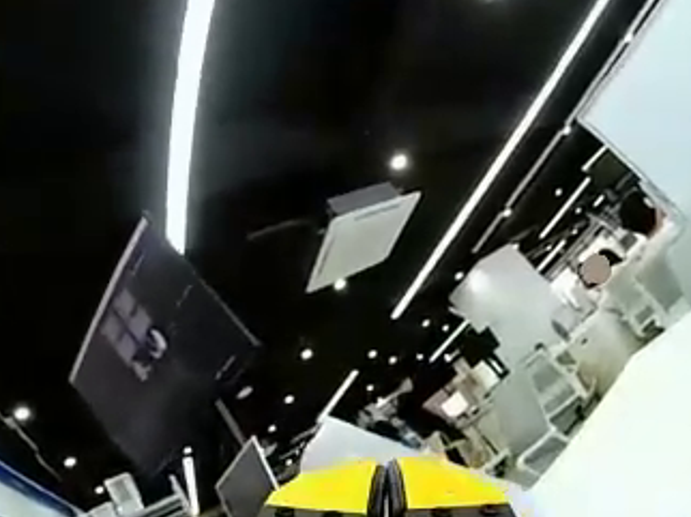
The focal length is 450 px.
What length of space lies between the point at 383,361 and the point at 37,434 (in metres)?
3.915

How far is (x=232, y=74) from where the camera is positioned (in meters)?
2.358

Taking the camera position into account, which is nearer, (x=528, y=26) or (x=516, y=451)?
(x=516, y=451)

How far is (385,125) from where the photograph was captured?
3394 millimetres

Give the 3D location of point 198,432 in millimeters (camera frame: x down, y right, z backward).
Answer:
(383, -332, -912)

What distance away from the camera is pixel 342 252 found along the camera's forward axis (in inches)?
145.75

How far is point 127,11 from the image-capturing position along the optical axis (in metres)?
1.751

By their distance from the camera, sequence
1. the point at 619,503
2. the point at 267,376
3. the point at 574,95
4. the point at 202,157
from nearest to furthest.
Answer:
the point at 619,503 < the point at 202,157 < the point at 574,95 < the point at 267,376

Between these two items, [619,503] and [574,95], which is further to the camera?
[574,95]

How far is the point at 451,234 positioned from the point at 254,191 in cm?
250.1

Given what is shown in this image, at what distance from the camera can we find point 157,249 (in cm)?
87.4

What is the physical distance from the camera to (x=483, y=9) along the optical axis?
2.921m

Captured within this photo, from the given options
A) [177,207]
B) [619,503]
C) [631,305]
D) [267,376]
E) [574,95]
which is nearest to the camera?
[619,503]

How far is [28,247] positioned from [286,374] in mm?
3591

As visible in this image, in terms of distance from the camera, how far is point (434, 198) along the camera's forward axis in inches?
180.58

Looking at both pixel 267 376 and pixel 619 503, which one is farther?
pixel 267 376

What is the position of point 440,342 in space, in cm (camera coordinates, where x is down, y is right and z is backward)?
(94.9, 107.0, -494.9)

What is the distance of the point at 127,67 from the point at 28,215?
1.068m

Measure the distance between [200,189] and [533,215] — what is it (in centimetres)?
372.1

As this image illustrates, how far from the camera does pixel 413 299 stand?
5107 mm

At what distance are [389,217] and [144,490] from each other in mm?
4593

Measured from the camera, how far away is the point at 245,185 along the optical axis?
10.118ft

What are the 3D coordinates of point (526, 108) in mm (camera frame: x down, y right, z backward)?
(-1557, 1841, -4183)
